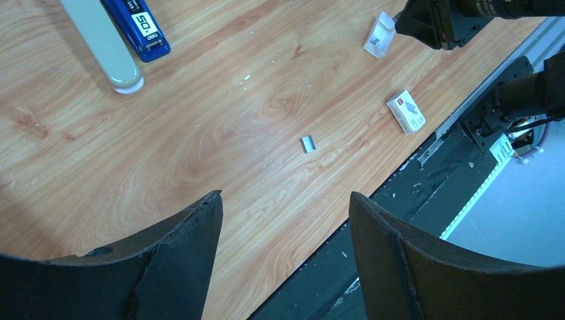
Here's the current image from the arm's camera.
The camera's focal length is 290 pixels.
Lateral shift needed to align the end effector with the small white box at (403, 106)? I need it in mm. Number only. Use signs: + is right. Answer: 155
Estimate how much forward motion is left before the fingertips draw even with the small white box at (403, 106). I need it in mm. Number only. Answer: 220
